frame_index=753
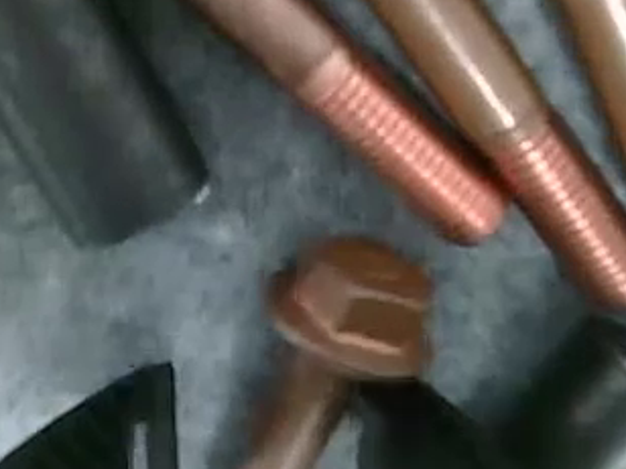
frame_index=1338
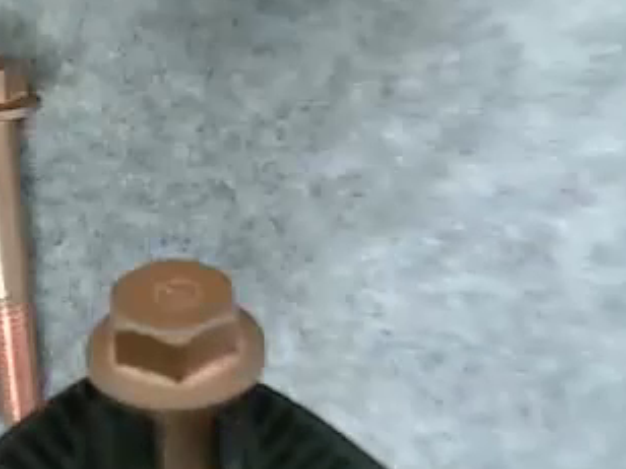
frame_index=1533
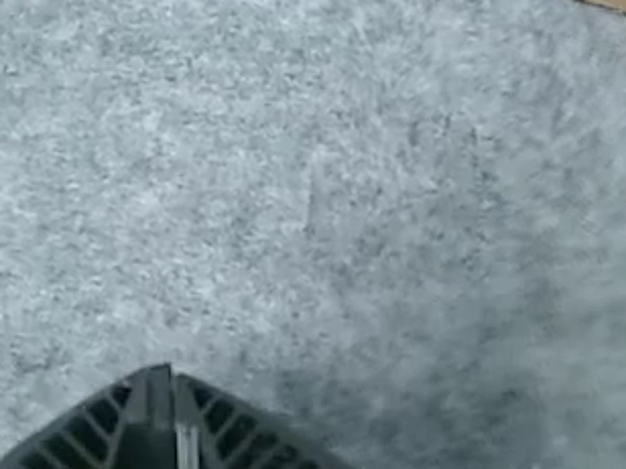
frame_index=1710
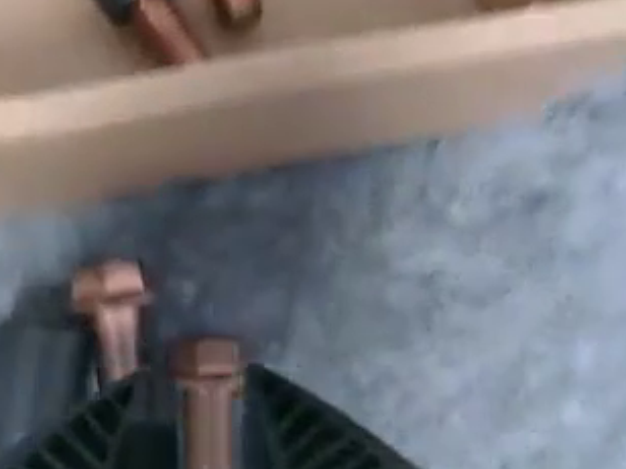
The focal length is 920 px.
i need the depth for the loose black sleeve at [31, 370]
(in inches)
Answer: Around 6.5 inches
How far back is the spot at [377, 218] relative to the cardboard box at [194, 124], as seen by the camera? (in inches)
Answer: Around 2.4 inches
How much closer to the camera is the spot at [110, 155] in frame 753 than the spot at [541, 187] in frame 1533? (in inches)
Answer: 4.5 inches
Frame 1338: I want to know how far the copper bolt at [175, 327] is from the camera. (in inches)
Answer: Around 4.3 inches
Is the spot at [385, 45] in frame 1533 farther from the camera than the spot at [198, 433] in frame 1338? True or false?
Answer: True
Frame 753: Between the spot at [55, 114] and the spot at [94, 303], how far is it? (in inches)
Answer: Around 1.3 inches
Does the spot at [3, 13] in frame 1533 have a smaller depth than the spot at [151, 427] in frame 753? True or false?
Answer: False
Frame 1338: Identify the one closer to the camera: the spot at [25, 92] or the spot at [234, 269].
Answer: The spot at [25, 92]
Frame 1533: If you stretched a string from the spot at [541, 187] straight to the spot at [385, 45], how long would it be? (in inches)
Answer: Around 2.0 inches
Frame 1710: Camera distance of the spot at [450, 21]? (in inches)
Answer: Around 8.2 inches
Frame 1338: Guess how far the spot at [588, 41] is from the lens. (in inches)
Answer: Around 7.4 inches
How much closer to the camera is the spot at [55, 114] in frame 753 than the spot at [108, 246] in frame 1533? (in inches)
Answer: 3.8 inches
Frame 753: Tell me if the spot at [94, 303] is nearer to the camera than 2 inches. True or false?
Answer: False
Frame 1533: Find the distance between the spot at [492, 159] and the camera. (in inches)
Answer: Around 8.3 inches
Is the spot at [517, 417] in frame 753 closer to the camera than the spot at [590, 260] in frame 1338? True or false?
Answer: True
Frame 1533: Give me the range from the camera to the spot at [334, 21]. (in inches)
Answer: Around 8.9 inches
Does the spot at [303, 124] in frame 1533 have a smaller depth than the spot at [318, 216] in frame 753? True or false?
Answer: False
